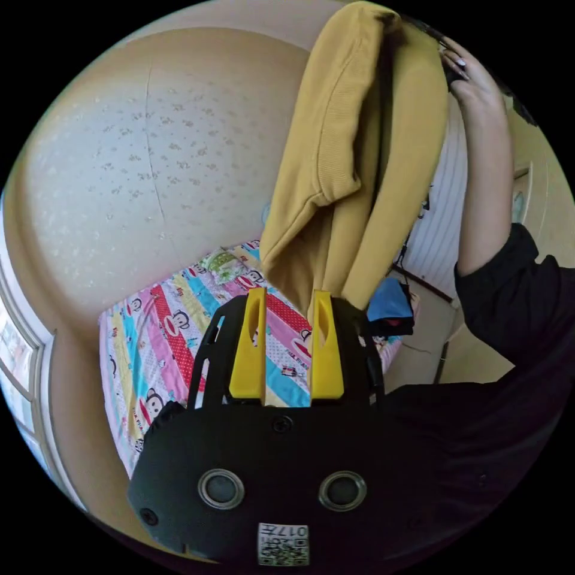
Operator: Compute the norm of the vector from the bed @ x=162, y=335 to the surface at x=259, y=175. In m, please.
Robot: 1.85
